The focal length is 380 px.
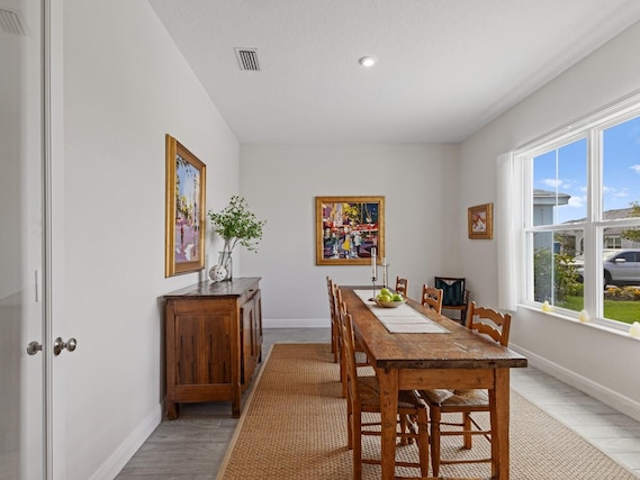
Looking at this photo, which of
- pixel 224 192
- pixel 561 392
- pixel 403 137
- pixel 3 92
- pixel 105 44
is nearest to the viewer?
pixel 3 92

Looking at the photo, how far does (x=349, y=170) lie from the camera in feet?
19.8

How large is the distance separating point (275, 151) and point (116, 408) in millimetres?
4587

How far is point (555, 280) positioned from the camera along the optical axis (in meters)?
3.98

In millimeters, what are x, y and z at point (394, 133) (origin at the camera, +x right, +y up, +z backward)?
(1052, 1523, -5505)

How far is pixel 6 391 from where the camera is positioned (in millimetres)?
1136

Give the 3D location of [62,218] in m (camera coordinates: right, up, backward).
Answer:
(-0.97, 0.08, -1.40)

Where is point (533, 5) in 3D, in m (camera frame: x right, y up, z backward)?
(1.43, 1.57, -2.62)

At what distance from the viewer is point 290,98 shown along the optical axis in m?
4.16

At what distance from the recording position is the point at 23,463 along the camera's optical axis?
1190 mm

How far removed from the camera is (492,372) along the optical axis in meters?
1.75

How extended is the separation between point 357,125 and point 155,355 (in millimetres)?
3771

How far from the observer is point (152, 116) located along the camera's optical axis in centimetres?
260

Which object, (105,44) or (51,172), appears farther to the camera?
(105,44)

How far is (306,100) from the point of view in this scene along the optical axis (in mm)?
4232

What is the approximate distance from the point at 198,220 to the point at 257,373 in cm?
160

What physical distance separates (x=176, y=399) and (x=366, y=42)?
3071 millimetres

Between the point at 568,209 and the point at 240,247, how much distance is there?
418cm

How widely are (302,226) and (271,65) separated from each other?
2925mm

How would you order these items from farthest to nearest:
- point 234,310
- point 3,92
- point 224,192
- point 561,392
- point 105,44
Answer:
point 224,192
point 561,392
point 234,310
point 105,44
point 3,92

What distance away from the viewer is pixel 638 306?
300 cm

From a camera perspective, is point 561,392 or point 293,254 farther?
point 293,254
